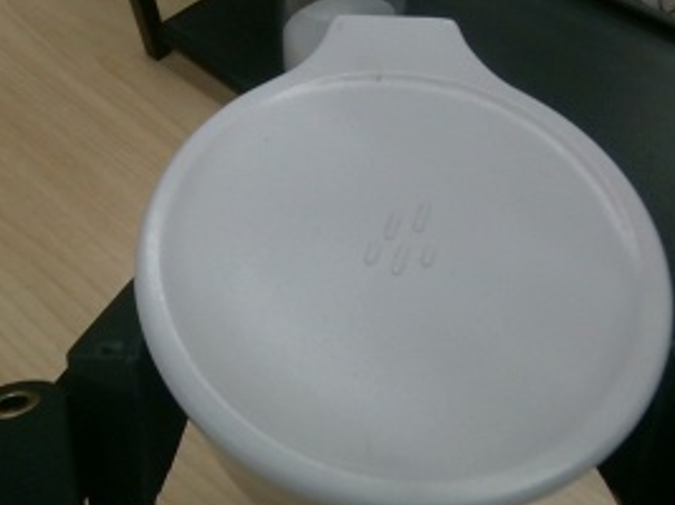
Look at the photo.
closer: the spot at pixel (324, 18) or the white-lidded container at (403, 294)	the white-lidded container at (403, 294)
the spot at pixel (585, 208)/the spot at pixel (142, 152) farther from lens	the spot at pixel (142, 152)
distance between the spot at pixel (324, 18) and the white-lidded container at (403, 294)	19.2cm
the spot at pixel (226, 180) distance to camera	7.8cm
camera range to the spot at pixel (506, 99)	8.6cm
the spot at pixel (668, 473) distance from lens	7.3cm
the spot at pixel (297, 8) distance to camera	23.5cm
